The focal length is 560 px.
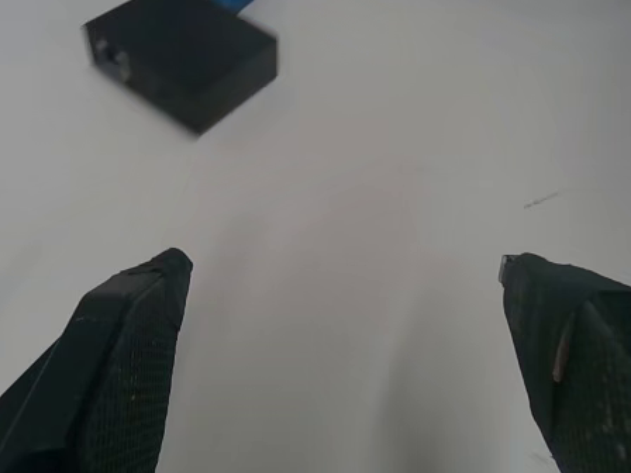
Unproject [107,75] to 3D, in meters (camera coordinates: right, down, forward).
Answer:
(-0.091, -0.071, 0.238)

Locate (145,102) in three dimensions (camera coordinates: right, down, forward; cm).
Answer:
(-7.3, -5.8, 23.5)

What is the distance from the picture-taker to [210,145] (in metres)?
0.227

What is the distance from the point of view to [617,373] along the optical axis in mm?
67

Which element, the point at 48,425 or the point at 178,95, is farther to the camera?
the point at 178,95

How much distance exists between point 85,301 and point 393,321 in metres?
0.118

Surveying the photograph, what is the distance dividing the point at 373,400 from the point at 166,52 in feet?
0.517

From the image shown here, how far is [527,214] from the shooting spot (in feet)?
0.696

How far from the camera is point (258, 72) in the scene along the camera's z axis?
9.26 inches

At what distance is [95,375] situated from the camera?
0.063 m

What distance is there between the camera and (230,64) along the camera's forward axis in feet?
0.730

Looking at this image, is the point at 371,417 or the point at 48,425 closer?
the point at 48,425

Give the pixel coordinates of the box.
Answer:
(182, 52)

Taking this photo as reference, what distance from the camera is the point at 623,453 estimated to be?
6.5 cm

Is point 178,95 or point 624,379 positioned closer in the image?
point 624,379

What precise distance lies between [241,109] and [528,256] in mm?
168

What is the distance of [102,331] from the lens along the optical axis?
69 millimetres

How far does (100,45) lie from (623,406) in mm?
230
